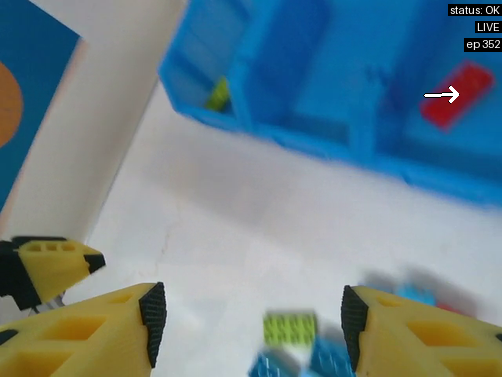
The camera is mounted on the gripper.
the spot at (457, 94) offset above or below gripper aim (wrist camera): 1.8 cm up
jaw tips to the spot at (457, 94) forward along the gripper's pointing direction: 25.1 cm
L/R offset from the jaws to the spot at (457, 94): 20.6 cm right
